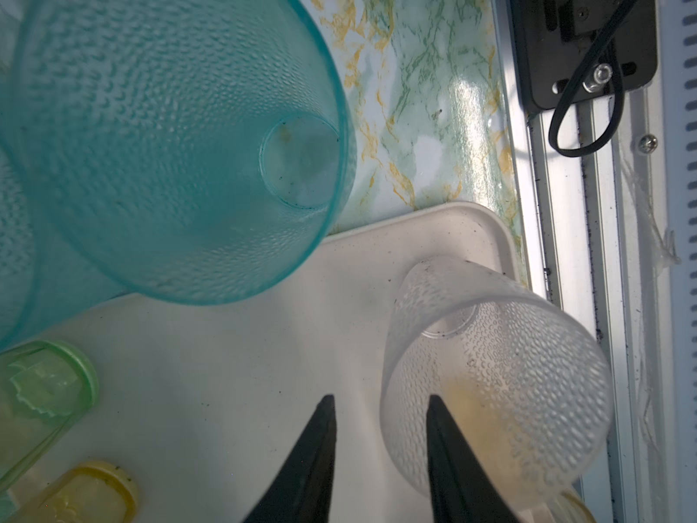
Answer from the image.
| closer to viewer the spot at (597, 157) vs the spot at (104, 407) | spot at (597, 157) |
